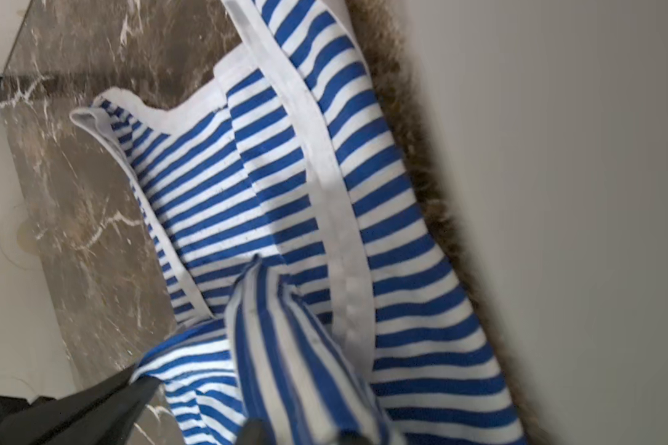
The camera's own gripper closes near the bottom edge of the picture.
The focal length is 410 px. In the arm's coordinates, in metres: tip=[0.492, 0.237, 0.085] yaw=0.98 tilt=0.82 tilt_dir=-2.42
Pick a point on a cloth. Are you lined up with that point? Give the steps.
Cloth: pixel (266, 173)
Going straight down, the gripper lands at: (303, 439)
Error right in the image ~ -0.084 m
Error up in the image ~ 0.037 m
Image right, in the arm's axes = (cos(yaw), sin(yaw)) = (cos(0.98), sin(0.98)) = (0.557, 0.830)
Image up, in the arm's axes = (-sin(yaw), cos(yaw)) = (-0.830, 0.557)
Move = error right * image right + error up * image up = -0.084 * (0.557, 0.830) + 0.037 * (-0.830, 0.557) = (-0.077, -0.049) m
Target = tip + move = (0.492, 0.237) + (-0.077, -0.049) = (0.415, 0.188) m
Length of the move = sqrt((-0.077)**2 + (-0.049)**2) = 0.091 m
Lined up (within 0.02 m)? 0.091 >= 0.02, so no
